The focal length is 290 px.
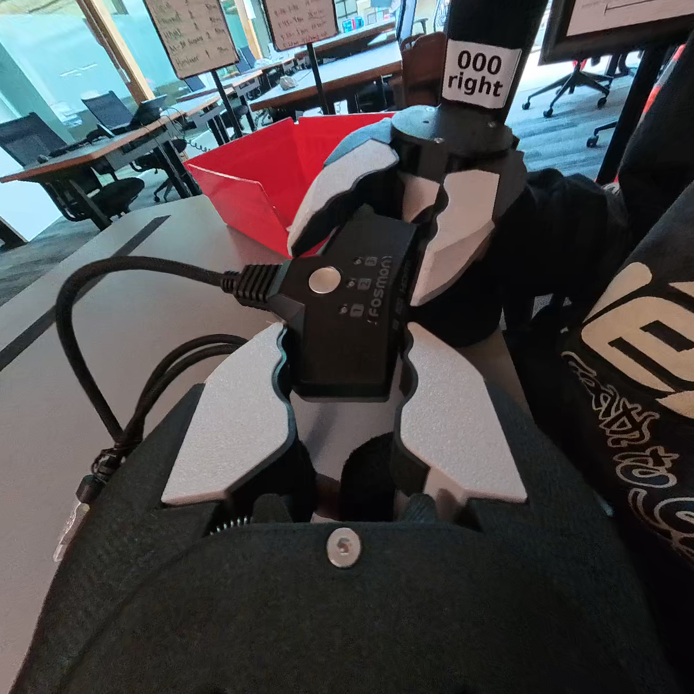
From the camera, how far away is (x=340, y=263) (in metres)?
0.132

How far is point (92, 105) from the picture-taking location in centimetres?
285.4

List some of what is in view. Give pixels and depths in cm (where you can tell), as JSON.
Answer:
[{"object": "black HDMI switch", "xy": [345, 349], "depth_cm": 11.4}, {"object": "grey table", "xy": [150, 300], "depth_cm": 39.5}, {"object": "tied coil", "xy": [169, 368]}, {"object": "red bin", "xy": [262, 176]}, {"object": "plug", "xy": [71, 526]}]

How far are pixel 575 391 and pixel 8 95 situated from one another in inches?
254.62

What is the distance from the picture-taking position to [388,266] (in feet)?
0.419

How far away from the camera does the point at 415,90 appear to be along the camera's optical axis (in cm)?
161.7

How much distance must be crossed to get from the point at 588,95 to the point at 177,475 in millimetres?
4254

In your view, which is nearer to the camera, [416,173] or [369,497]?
[369,497]

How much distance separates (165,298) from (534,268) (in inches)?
17.10

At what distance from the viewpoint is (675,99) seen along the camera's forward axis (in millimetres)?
205

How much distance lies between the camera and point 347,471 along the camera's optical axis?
6.62 inches

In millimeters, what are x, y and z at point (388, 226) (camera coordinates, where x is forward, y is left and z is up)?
(142, -20, 59)

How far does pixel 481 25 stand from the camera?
0.146 metres

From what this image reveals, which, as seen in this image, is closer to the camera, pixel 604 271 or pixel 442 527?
pixel 442 527

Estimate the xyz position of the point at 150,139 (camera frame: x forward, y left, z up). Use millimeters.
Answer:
(2167, 1460, 1543)

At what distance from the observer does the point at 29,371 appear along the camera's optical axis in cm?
34.3

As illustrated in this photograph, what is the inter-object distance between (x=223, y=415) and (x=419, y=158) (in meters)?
0.179

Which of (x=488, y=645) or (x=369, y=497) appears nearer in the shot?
(x=488, y=645)
